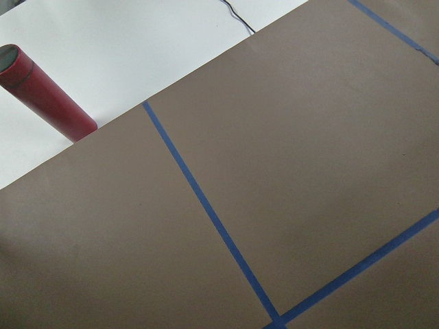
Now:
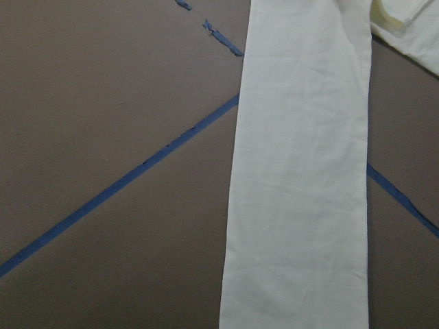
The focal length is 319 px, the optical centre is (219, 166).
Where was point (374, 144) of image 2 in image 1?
out of view
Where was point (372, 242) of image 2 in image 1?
out of view
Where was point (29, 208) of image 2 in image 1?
[343, 238]
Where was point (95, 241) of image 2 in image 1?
[407, 273]
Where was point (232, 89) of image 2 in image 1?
out of view
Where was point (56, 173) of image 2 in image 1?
[360, 212]
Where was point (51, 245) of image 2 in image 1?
[369, 271]
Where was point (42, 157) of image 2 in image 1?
[345, 197]
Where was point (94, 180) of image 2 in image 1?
[395, 221]
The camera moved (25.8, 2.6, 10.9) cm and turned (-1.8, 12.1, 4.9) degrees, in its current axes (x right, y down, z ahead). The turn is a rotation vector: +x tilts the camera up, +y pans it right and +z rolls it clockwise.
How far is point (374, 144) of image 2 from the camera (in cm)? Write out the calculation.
Match in image 1: out of view, so can't triangulate
Estimated depth ≈ 32.0 cm
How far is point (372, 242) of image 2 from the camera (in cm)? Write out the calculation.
Match in image 1: out of view, so can't triangulate
Estimated depth ≈ 28.3 cm
